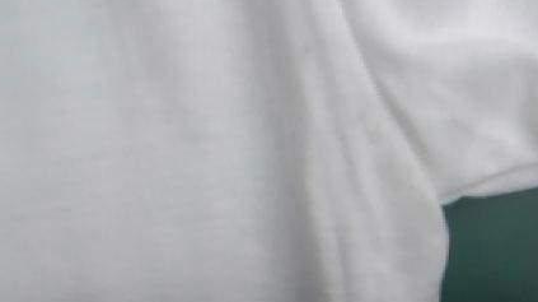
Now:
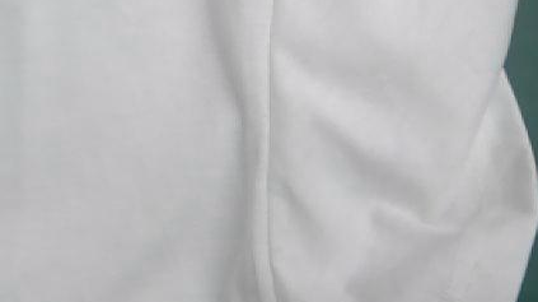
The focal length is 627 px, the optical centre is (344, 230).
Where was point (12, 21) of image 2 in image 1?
out of view
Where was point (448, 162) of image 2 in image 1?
out of view
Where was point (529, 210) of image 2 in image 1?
out of view
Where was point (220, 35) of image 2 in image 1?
out of view
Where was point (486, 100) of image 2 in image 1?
out of view
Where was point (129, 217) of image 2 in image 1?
out of view
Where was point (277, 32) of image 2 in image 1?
out of view
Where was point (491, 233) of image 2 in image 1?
out of view
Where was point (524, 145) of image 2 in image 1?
out of view
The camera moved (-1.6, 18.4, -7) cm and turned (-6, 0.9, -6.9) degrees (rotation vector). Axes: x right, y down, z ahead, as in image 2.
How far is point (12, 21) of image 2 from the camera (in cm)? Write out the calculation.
Same point in image 1: out of view, so can't triangulate
Depth ≈ 22.0 cm
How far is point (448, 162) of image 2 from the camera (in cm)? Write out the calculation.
Same point in image 1: out of view, so can't triangulate
Depth ≈ 22.5 cm
